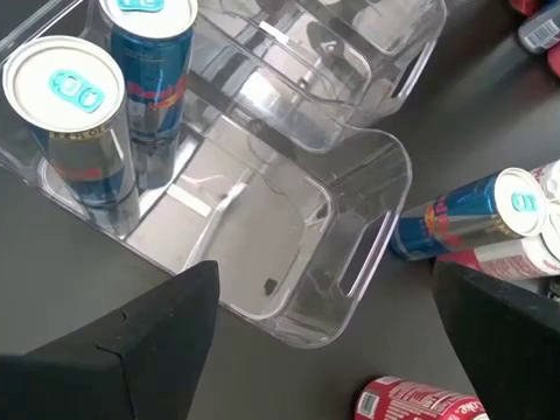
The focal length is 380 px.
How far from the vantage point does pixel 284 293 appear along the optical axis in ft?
1.09

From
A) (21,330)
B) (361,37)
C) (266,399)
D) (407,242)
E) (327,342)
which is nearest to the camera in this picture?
(327,342)

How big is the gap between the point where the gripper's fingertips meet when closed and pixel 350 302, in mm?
143

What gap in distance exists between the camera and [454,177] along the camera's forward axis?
42.6cm

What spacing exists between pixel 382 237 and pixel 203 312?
18.6cm

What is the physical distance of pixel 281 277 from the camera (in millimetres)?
335

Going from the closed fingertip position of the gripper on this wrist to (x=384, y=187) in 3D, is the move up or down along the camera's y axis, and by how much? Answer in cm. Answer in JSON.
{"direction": "up", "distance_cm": 3.8}

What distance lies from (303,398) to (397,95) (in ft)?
0.87

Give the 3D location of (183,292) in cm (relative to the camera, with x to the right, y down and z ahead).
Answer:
(-2.1, 1.8, 8.4)

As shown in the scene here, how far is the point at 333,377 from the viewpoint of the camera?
0.33 meters

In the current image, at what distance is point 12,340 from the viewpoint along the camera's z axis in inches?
10.48

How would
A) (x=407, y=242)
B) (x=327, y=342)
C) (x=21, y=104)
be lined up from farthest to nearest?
(x=407, y=242), (x=327, y=342), (x=21, y=104)

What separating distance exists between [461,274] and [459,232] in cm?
22.5

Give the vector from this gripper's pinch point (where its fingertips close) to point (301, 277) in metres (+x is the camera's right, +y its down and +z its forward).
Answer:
(0.006, 0.040, 0.231)

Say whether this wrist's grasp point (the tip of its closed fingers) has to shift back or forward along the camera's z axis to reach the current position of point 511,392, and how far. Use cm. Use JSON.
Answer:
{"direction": "back", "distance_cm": 3.7}

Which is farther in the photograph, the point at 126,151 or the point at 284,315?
the point at 284,315

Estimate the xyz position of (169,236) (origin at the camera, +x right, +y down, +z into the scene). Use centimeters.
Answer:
(-9.1, 2.2, 31.5)

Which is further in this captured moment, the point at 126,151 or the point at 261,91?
the point at 261,91

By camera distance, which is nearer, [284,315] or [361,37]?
[284,315]

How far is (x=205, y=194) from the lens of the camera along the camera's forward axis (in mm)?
333

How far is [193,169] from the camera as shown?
1.099 feet

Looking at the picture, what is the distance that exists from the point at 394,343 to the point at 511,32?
1.563 feet

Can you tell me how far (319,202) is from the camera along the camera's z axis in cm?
36.5

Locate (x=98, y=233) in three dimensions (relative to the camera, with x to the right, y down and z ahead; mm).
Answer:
(-143, 19, 301)

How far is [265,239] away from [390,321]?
0.14 metres

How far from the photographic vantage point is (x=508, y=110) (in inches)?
19.11

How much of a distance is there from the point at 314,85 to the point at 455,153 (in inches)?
7.29
